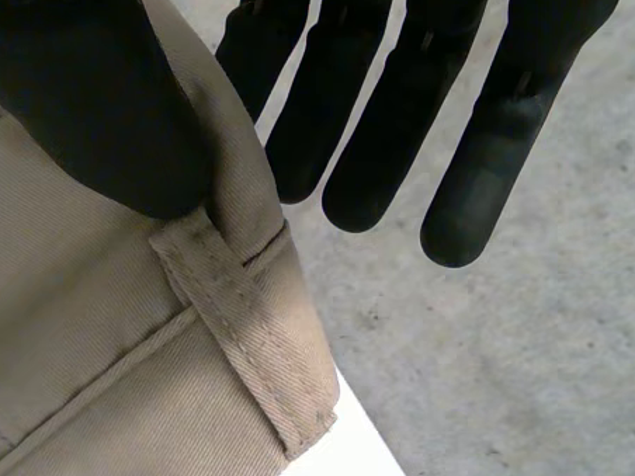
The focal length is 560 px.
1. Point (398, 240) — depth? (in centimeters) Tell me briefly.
Somewhere near 66.9 cm.
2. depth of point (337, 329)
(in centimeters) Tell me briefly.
70.2 cm or so.
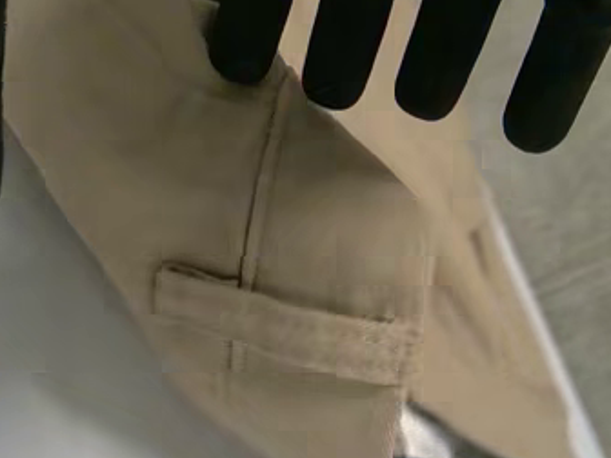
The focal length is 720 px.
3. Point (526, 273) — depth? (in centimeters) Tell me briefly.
Somewhere near 67.9 cm.
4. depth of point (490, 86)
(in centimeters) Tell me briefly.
74.3 cm or so.
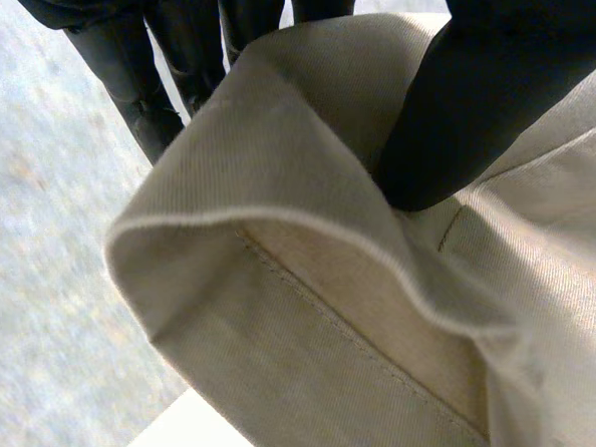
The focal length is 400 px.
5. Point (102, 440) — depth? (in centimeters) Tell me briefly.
Somewhere near 59.2 cm.
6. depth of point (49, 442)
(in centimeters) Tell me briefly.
56.3 cm or so.
